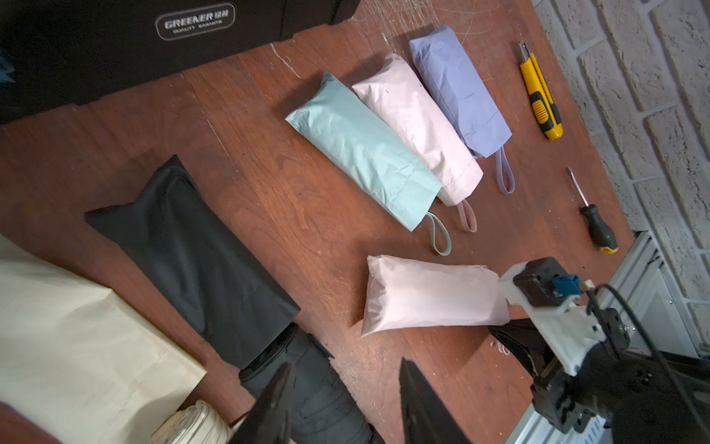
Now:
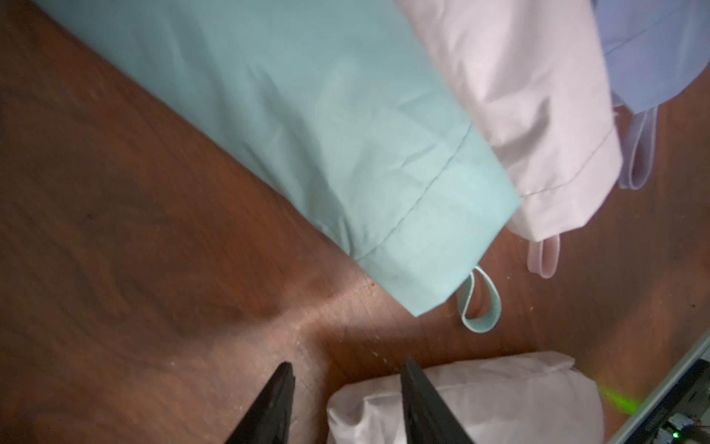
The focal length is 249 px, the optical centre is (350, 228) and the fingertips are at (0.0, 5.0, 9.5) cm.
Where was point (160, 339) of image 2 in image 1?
[316, 241]
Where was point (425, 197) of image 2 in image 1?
[407, 181]
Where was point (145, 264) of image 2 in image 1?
[313, 211]
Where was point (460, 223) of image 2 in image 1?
[421, 190]
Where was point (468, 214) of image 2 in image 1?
[423, 187]
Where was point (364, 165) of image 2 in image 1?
[388, 171]
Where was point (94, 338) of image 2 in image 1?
[296, 237]
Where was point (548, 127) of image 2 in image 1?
[445, 160]
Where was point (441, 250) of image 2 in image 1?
[416, 200]
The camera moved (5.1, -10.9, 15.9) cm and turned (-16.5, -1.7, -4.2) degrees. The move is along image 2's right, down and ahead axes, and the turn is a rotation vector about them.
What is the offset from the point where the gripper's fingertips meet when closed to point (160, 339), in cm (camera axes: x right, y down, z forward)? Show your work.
Same point in image 1: (316, 241)
Lens distortion: small
Without the rotation = (316, 241) rotated by (16.5, 1.7, 4.2) degrees = (324, 166)
Shift in y = 166 - 339 = -173 px
Pixels from centre = 166 - 228 = -62 px
Depth = (focal length * move down - pixels from centre * move ahead) / shift = (249 * (-10.9) - (-62) * 15.9) / (-173) = (-2714.1 - (-985.8)) / (-173) = -1728.3 / (-173) = 10.0 cm
Right of the camera: about -7.6 cm
Down from the camera: about 4.1 cm
From the fingertips = (right, down, depth) - fingertips = (-7.6, 4.1, 10.0) - (0.0, 5.0, 9.5) = (-7.6, -0.9, 0.5) cm
Between the fingers? no
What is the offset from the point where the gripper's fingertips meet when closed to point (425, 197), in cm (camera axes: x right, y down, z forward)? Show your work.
Same point in image 1: (407, 181)
Lens distortion: small, but non-square pixels can throw off triangulation
Estimated depth: about 8.9 cm
Right of the camera = (x - centre x) * depth / focal length = (425 - 350) * 8.9 / 249 = 2.7 cm
Down from the camera = (y - centre y) * depth / focal length = (197 - 228) * 8.9 / 249 = -1.1 cm
From the fingertips = (right, down, depth) - fingertips = (2.7, -1.1, 8.9) - (0.0, 5.0, 9.5) = (2.7, -6.1, -0.6) cm
Between the fingers? no
